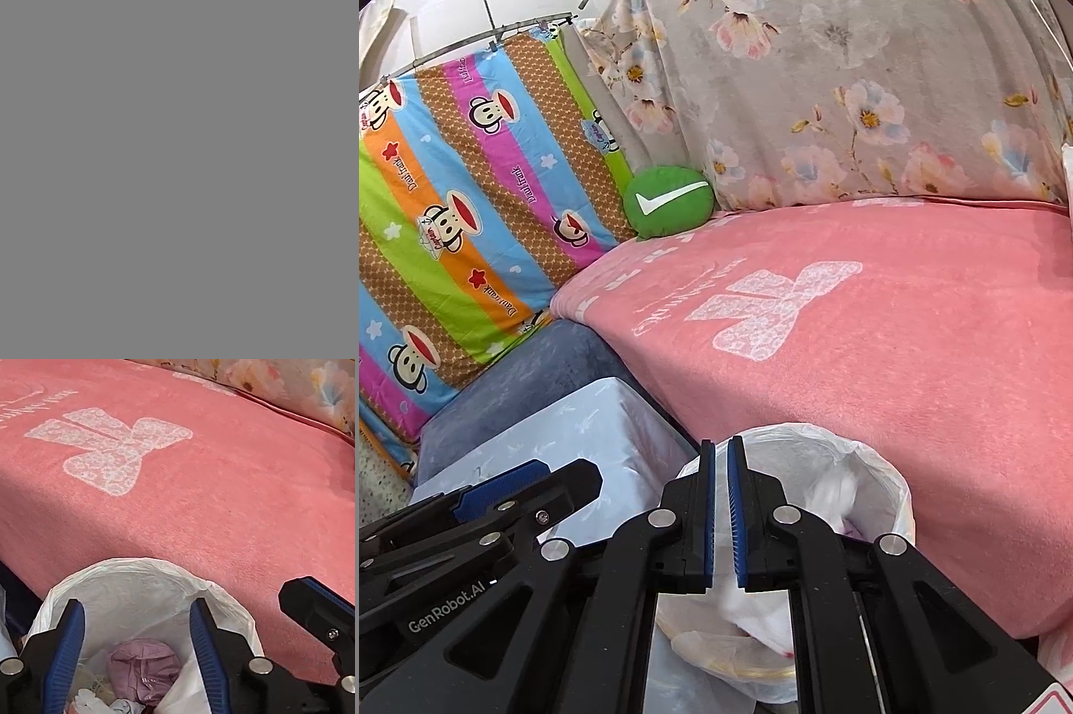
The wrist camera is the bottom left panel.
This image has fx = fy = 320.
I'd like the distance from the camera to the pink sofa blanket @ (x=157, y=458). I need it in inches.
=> The depth is 19 inches.
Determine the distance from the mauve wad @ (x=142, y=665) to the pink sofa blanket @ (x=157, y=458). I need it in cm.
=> Just about 32 centimetres.
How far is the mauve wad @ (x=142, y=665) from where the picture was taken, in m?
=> 0.43 metres.
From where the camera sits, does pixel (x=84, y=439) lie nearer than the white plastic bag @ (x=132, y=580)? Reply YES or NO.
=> NO
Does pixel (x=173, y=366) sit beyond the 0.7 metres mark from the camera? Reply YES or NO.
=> YES
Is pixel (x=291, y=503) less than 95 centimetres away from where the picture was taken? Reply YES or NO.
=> YES
